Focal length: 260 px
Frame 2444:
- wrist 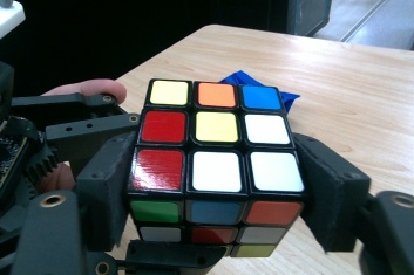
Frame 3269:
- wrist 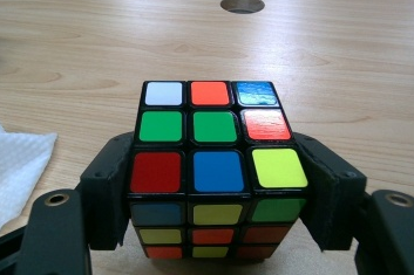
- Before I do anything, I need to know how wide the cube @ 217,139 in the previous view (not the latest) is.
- Around 52mm, I'd say.
